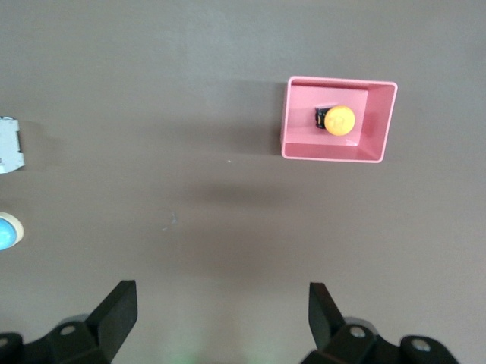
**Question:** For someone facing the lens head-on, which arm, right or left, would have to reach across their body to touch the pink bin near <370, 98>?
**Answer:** Right.

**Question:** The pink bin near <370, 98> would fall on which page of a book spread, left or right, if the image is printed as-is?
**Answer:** Right.

